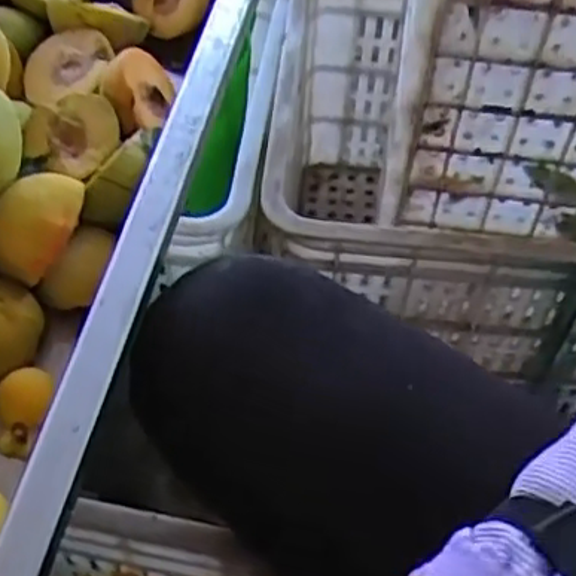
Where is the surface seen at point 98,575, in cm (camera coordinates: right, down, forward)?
(-12.2, 18.6, 56.1)

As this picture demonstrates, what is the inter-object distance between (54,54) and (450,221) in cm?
32.3

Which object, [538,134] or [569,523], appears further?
[538,134]

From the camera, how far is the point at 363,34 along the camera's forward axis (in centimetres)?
80.7

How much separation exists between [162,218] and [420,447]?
0.174 m

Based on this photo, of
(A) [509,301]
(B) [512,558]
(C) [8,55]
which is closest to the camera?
(B) [512,558]

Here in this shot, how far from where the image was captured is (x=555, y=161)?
2.052 ft

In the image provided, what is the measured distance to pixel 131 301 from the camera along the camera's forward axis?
0.392m

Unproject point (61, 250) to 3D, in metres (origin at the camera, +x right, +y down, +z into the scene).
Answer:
(-0.112, -0.018, 0.430)

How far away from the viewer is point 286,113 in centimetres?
67.7

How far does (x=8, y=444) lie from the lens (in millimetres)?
406

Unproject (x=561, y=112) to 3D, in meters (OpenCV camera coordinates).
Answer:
(0.180, -0.115, 0.587)

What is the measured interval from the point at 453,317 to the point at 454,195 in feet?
0.365

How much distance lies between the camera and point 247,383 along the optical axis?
44.4cm

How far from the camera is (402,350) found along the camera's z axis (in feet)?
1.427

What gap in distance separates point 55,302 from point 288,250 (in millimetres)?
264

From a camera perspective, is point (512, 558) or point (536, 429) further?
point (536, 429)

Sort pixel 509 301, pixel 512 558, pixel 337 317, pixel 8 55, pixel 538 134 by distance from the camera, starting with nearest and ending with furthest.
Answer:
pixel 512 558 → pixel 337 317 → pixel 8 55 → pixel 538 134 → pixel 509 301

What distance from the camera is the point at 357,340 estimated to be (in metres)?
0.432

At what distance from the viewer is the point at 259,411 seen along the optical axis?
449 millimetres

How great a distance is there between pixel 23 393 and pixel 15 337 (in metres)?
0.029

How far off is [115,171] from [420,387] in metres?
0.189
